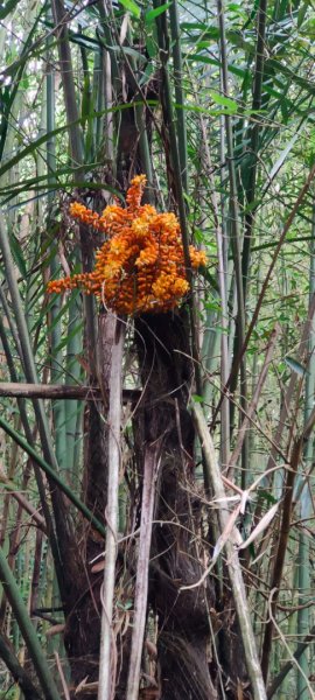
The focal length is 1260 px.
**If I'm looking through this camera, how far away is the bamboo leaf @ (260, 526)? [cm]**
314.8 centimeters.

